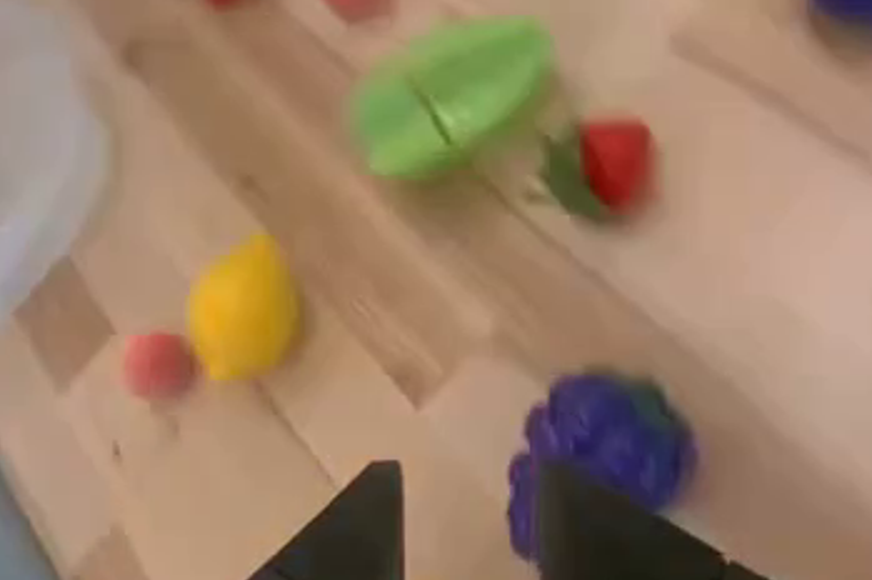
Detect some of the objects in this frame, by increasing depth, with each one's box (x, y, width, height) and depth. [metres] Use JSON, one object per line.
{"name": "purple toy eggplant", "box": [507, 372, 188, 188], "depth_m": 0.222}
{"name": "red toy strawberry", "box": [542, 118, 113, 102], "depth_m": 0.257}
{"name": "green toy fruit", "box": [350, 18, 202, 162], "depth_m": 0.288}
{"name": "yellow toy lemon", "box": [187, 232, 113, 148], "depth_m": 0.307}
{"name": "small pink ball", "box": [122, 332, 75, 68], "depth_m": 0.344}

